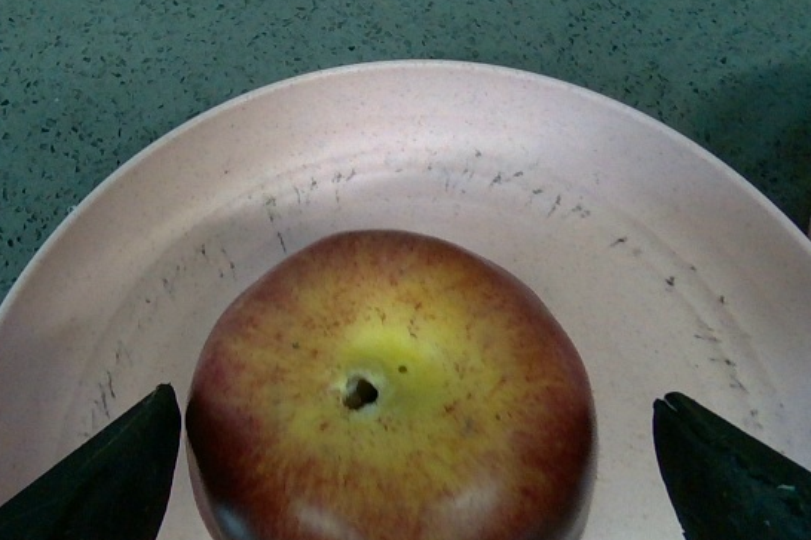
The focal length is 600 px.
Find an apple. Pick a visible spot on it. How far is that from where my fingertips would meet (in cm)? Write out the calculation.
Where the fingertips would meet: at (410, 411), depth ≈ 10.2 cm
Apple: at (389, 420), depth ≈ 8.5 cm
Forward = object depth - fingertip depth = 8.5 - 10.2 = -1.7 cm
Right of the fingertips ≈ -0.4 cm
Down from the fingertips ≈ -0.2 cm
Straight-line distance = √(forward² + right² + down²) = √((-1.7)² + (-0.4)² + (-0.2)²) = 1.8 cm
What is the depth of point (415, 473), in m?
0.082
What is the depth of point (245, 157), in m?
0.169
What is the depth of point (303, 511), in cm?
8.2
